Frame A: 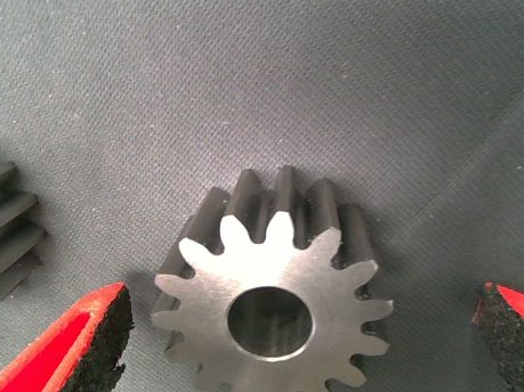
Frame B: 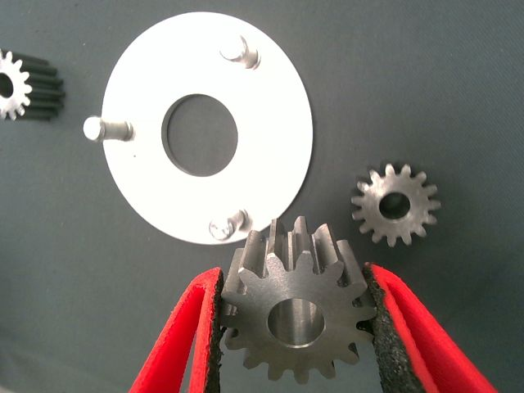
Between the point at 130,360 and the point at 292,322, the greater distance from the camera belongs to the point at 130,360.
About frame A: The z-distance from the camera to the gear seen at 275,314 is 8.7 cm.
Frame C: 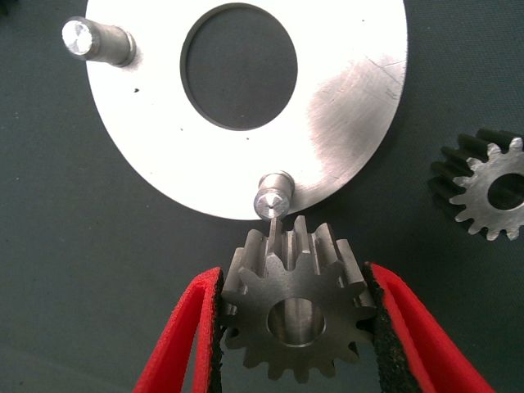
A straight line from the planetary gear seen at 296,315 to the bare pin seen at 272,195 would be 4.7 cm long.
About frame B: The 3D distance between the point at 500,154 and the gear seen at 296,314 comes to 14.3 cm.
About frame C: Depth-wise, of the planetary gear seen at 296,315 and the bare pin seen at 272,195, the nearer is the planetary gear.
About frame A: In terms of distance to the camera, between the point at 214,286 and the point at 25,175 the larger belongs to the point at 25,175.
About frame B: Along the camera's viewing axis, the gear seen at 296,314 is 9.4 cm out.
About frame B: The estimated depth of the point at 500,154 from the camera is 16.1 cm.
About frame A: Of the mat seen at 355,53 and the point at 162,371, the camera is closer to the mat seen at 355,53.
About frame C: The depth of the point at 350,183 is 14.9 cm.
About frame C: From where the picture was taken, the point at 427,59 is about 12.8 cm away.
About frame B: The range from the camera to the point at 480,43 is 15.3 cm.
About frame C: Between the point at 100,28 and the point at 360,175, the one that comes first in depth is the point at 100,28.
